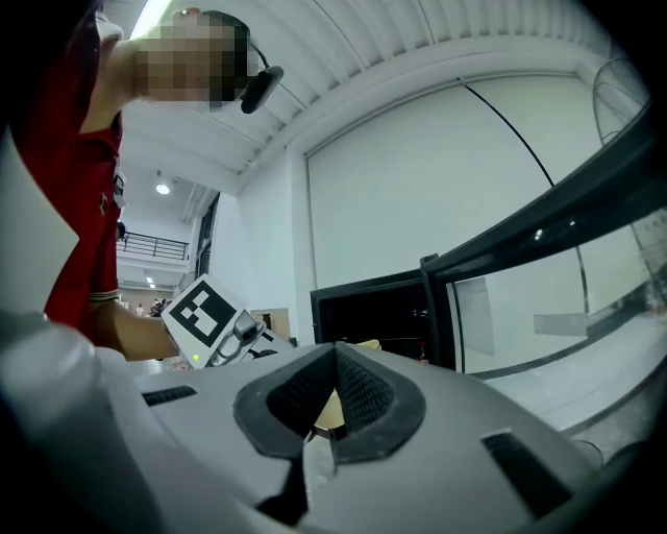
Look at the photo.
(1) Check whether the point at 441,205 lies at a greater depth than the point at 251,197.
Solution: no
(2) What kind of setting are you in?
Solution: You are indoors, in a room with white walls and a white ribbed ceiling.
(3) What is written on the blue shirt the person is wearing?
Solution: The shirt is red, not blue, and no writing on it is readable.
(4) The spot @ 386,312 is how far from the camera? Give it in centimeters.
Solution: It's roughly 42.1 centimetres from the lens.
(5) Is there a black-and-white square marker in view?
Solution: Yes, a black-and-white square marker is visible beside the person's arm.
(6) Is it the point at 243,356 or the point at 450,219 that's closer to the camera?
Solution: Pretty sure it's the point at 243,356.
